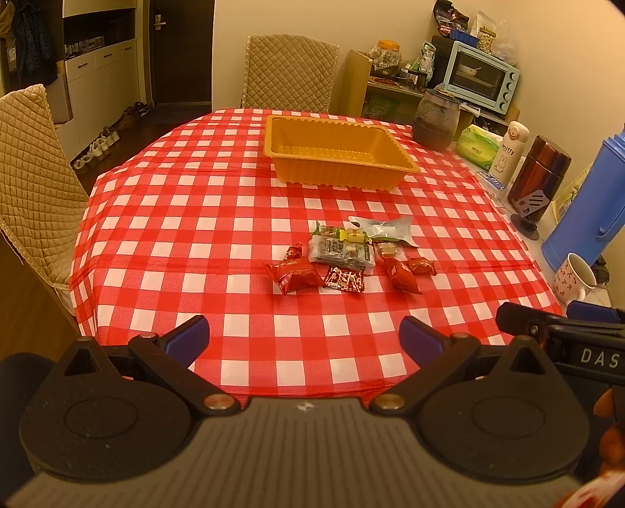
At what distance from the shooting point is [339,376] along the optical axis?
27.8cm

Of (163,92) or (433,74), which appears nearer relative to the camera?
(433,74)

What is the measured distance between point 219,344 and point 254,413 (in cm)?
25.4

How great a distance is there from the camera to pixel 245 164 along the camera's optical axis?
542mm

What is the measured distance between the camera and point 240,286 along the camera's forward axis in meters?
0.345

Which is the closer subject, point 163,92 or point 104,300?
point 104,300

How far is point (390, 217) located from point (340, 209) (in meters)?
0.088

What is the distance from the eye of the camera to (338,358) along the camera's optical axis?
0.293m

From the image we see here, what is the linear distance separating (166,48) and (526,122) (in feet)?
11.047

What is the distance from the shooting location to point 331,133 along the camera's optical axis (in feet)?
2.030

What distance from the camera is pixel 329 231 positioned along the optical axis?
16.36 inches

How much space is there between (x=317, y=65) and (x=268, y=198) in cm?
106.8

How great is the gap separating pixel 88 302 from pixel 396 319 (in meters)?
0.435

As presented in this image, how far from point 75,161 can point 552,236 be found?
283.3cm

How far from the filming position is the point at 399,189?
551 millimetres

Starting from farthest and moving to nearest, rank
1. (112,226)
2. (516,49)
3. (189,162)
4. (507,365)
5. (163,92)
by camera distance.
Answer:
(163,92) → (516,49) → (189,162) → (112,226) → (507,365)

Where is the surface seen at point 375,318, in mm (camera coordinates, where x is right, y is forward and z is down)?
(84, 335, 86)

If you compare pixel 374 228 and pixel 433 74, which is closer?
pixel 374 228

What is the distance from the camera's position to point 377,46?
1211mm

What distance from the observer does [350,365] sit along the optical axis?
288 millimetres

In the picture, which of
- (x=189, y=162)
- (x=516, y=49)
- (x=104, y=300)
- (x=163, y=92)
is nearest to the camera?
(x=104, y=300)

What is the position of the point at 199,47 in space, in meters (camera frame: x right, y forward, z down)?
(-1.122, 2.422, -2.125)

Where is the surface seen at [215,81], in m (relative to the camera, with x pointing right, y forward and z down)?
(-0.502, 1.400, -0.934)
